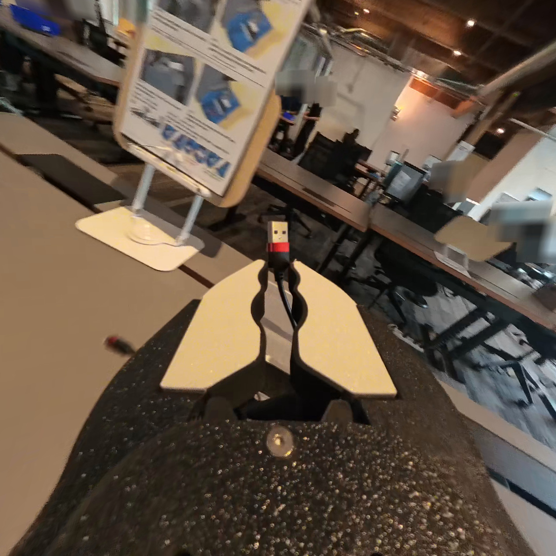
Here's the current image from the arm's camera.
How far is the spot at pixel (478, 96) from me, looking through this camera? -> Around 472.0 centimeters.
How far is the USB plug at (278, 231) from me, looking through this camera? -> Around 14.0 centimeters.
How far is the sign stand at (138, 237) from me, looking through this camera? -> Around 52.2 centimeters.
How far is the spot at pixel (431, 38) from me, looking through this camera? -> Around 449.8 centimeters.
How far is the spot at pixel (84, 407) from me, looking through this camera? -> Around 28.1 centimeters.
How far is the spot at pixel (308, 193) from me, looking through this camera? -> Around 162.0 centimeters.
